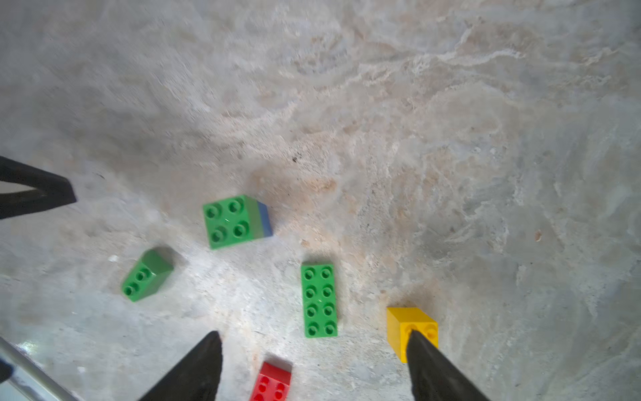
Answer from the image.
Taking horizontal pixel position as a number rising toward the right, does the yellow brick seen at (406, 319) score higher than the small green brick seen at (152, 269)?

Yes

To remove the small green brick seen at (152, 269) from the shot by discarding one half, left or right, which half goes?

Left

